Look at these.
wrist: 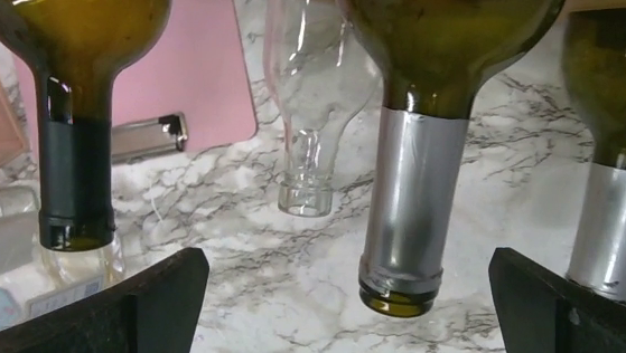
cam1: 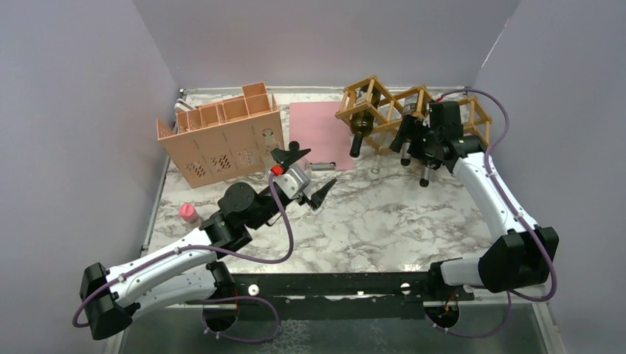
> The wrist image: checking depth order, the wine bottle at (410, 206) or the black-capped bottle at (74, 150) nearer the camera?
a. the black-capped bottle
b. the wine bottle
b
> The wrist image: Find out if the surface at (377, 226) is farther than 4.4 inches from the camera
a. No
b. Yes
b
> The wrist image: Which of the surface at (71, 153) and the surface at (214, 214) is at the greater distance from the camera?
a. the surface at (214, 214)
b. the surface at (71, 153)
a
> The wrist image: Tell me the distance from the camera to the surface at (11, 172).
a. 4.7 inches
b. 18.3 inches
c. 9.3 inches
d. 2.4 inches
b
